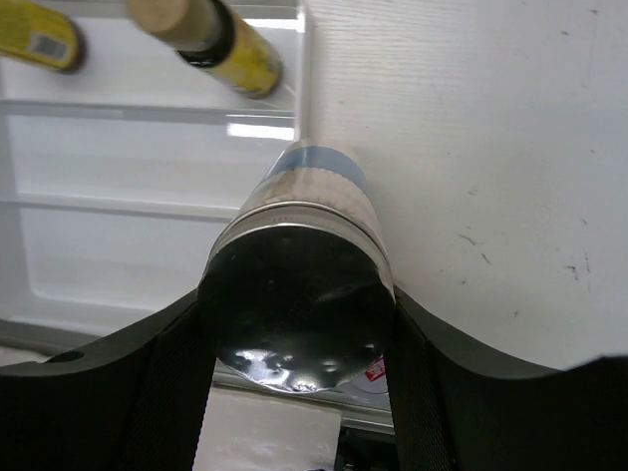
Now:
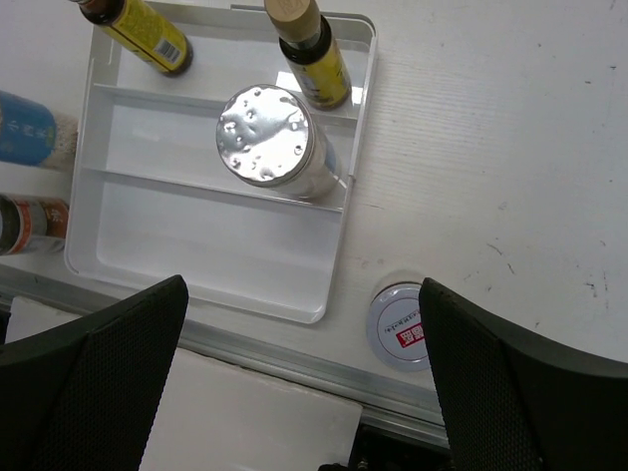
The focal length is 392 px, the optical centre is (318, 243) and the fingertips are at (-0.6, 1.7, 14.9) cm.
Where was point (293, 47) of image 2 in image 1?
[189, 49]
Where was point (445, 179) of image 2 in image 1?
[406, 166]
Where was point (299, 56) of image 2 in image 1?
[200, 58]
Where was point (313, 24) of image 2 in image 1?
[204, 23]
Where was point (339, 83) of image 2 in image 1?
[264, 71]
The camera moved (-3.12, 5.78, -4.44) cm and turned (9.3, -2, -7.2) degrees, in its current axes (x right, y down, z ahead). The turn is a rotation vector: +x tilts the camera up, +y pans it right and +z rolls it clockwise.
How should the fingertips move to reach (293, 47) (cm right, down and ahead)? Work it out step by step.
Same point in image 1: (189, 49)
Lens distortion: small
With the camera's turn undone = (189, 49) rotated by (-9.3, 2, 7.2) degrees = (231, 112)
Shift in y = 112 - 47 = 65 px
Pixels from centre = 112 - 243 = -131 px
Depth = (focal length * move down - pixels from centre * move ahead) / shift = (392 * 5.78 - (-131) * (-4.44)) / 65 = (2265.76 - 581.64) / 65 = 1684.12 / 65 = 25.9 cm
Right of the camera = (x - centre x) * depth / focal length = (293 - 318) * 25.9 / 392 = -1.7 cm
Down from the camera = (y - centre y) * depth / focal length = (47 - 243) * 25.9 / 392 = -12.9 cm
From the fingertips = (right, down, depth) - fingertips = (-1.7, -12.9, 25.9) - (-0.6, 1.7, 14.9) = (-1.1, -14.6, 11.0) cm
Between the fingers? no
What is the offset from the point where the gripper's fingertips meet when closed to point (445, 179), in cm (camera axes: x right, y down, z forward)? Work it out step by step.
Same point in image 1: (406, 166)
Lens distortion: small
With the camera's turn undone = (406, 166) rotated by (-9.3, 2, 7.2) degrees = (424, 242)
Shift in y = 242 - 179 = 63 px
Pixels from centre = 242 - 243 = -1 px
Depth = (focal length * move down - pixels from centre * move ahead) / shift = (392 * 5.78 - (-1) * (-4.44)) / 63 = (2265.76 - 4.44) / 63 = 2261.32 / 63 = 35.9 cm
Right of the camera = (x - centre x) * depth / focal length = (445 - 318) * 35.9 / 392 = 11.6 cm
Down from the camera = (y - centre y) * depth / focal length = (179 - 243) * 35.9 / 392 = -5.9 cm
From the fingertips = (right, down, depth) - fingertips = (11.6, -5.9, 35.9) - (-0.6, 1.7, 14.9) = (12.2, -7.6, 21.0) cm
Between the fingers? no
